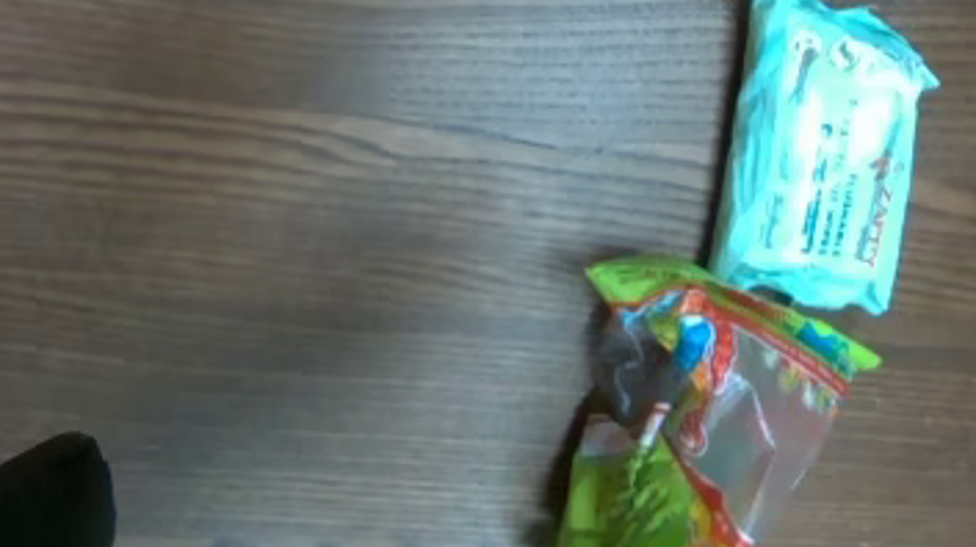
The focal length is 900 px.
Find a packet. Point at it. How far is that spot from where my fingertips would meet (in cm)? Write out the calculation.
Where the fingertips would meet: at (561, 489), depth ≈ 9.5 cm
Packet: at (817, 197), depth ≈ 33.9 cm
Ahead = object depth - fingertip depth = 33.9 - 9.5 = 24.4 cm
Right of the fingertips ≈ 9.4 cm
Down from the fingertips ≈ -2.4 cm
Straight-line distance = sqrt(ahead^2 + right^2 + down^2) = sqrt(24.4^2 + 9.4^2 + (-2.4)^2) = 26.3 cm
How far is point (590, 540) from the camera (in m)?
0.32
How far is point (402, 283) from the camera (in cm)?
34.1
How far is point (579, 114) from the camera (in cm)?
35.0
